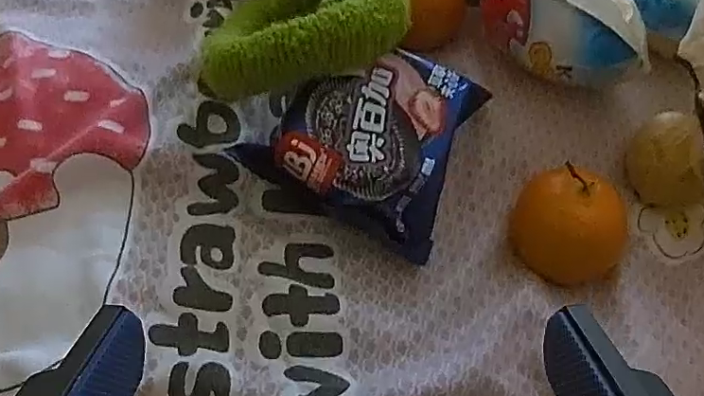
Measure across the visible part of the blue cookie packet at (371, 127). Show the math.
Physical size ≈ 6.0 cm
Edge pixels: (324, 213), (412, 54)
Size in the image = sqrt((412 - 324)^2 + (213 - 54)^2) = 182 px
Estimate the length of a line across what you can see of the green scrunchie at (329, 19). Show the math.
Physical size ≈ 6.7 cm
Edge pixels: (202, 52), (408, 1)
Size in the image = sqrt((408 - 202)^2 + (52 - 1)^2) = 212 px
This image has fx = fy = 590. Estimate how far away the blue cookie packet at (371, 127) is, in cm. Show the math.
Depth = focal length * physical size / size in the image = 590 * 6.0 / 182 = 19.5 cm
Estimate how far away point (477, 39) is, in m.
0.239
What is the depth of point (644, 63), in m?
0.194
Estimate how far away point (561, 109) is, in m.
0.216
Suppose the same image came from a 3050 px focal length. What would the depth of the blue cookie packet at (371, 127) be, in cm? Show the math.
Depth = focal length * physical size / size in the image = 3050 * 6.0 / 182 = 100.5 cm
